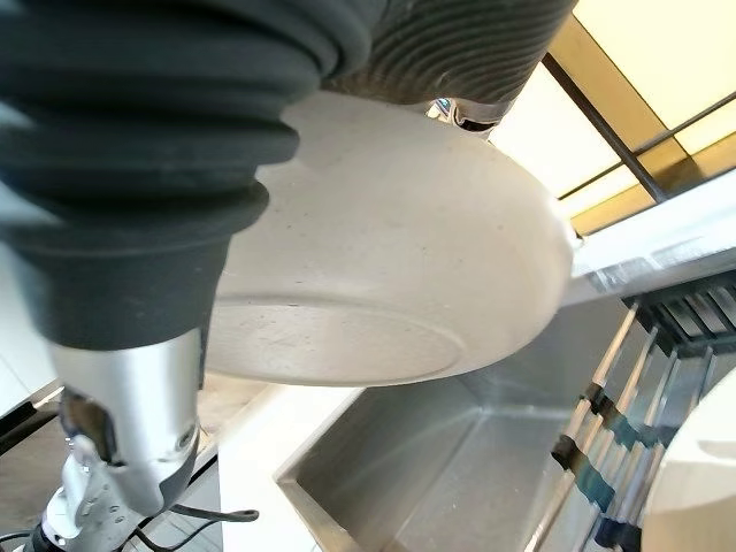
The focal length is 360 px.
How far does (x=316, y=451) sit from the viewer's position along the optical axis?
0.61 meters

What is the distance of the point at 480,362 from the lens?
0.15 meters

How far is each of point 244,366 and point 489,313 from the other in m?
0.15

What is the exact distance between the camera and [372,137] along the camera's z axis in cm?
8.5

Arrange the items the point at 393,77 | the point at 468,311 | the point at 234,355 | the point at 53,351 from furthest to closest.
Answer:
the point at 234,355 > the point at 468,311 > the point at 393,77 > the point at 53,351

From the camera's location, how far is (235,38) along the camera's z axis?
4.5 centimetres

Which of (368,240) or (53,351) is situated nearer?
(53,351)

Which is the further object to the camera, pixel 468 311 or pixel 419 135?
pixel 468 311

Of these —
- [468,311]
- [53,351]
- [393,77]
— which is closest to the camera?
[53,351]

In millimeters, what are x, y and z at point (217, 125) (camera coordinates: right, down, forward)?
(-18, -23, 50)

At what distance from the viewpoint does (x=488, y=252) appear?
103mm

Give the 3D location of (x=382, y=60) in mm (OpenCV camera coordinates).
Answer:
(7, -50, 79)

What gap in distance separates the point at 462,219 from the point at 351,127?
0.121 ft

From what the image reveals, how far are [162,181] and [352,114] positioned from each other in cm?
4.9

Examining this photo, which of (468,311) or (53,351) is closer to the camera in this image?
(53,351)

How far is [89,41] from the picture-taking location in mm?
40

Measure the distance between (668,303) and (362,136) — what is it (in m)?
0.45

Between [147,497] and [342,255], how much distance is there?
0.07 meters

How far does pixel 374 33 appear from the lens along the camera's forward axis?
0.221 ft

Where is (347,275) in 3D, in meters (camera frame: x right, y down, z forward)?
(-0.001, -0.005, 0.095)

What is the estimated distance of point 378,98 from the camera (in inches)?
3.52

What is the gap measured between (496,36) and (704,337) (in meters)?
0.45

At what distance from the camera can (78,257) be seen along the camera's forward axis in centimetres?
5.0
